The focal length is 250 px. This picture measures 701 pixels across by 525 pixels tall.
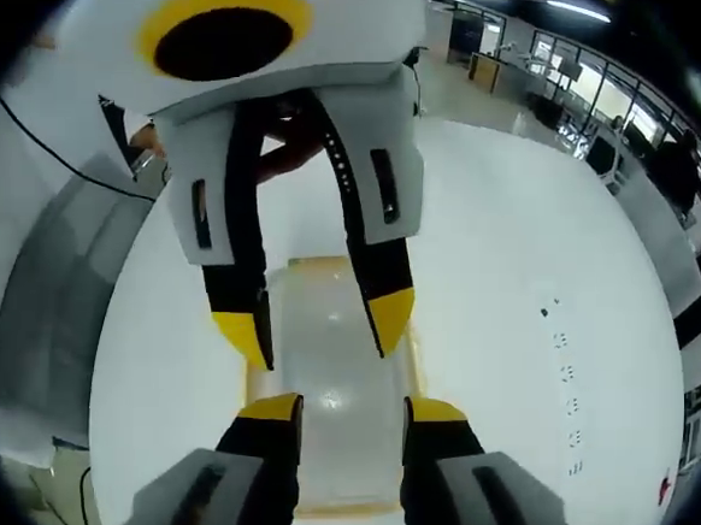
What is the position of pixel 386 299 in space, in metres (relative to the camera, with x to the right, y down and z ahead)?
(0.015, 0.015, 0.104)

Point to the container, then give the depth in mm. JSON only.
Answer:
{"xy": [328, 375], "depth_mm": 211}

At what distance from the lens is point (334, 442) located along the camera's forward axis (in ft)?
0.576

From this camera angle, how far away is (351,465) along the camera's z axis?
0.163 m

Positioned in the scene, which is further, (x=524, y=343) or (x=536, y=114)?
(x=536, y=114)

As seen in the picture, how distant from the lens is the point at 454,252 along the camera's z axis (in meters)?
0.289

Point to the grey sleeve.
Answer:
(57, 314)

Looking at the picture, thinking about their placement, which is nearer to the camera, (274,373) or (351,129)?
(351,129)

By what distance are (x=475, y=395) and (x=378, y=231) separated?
0.661ft

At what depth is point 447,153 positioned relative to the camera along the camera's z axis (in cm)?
42.3

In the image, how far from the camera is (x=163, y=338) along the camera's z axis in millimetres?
221

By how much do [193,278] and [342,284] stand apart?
18.4cm

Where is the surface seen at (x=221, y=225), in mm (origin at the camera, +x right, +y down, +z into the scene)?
(-48, -14, 84)

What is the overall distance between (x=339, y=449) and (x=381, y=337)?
0.451 feet

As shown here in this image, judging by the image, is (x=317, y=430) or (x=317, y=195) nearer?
(x=317, y=430)

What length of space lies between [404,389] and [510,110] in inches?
162.13

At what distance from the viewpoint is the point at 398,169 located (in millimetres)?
81

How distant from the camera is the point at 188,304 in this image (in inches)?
9.78

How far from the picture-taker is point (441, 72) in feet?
10.900
